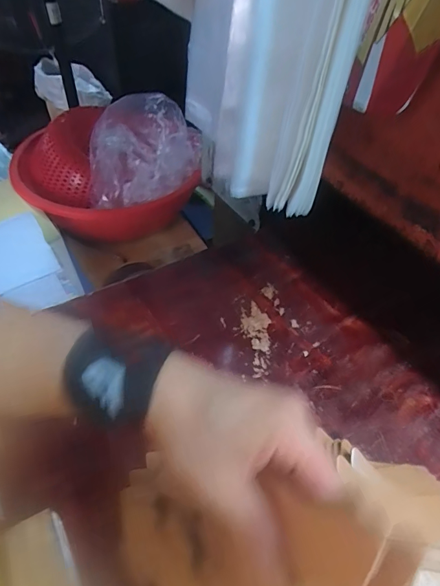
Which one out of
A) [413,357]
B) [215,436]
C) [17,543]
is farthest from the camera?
[413,357]

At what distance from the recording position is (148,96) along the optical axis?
781mm

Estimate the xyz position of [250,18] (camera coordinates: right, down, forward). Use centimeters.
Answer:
(2.4, -21.7, 31.9)

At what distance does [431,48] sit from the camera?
31.3 cm

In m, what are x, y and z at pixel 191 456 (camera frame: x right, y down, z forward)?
(-0.014, 0.078, 0.192)

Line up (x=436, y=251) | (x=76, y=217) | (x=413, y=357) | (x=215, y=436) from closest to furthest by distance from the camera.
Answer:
(x=215, y=436) → (x=436, y=251) → (x=413, y=357) → (x=76, y=217)

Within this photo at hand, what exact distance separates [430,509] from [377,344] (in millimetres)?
186

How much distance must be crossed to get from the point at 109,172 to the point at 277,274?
0.436 metres

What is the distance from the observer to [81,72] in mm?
2024

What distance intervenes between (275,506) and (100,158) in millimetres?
719

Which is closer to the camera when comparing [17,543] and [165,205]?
[17,543]

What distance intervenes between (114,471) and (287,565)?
199 mm

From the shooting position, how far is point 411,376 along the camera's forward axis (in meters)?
0.420

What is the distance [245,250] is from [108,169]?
390 millimetres

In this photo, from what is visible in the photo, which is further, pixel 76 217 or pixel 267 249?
pixel 76 217

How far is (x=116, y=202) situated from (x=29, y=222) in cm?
15.9

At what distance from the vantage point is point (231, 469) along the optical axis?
190 millimetres

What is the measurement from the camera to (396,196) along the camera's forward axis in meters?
0.419

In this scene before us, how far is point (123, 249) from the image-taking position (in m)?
0.894

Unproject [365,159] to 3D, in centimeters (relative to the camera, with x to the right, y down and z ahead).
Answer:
(15.9, -14.6, 43.9)

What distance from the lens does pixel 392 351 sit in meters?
0.444

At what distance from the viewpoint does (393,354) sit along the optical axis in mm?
442

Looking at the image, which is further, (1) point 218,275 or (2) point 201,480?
(1) point 218,275
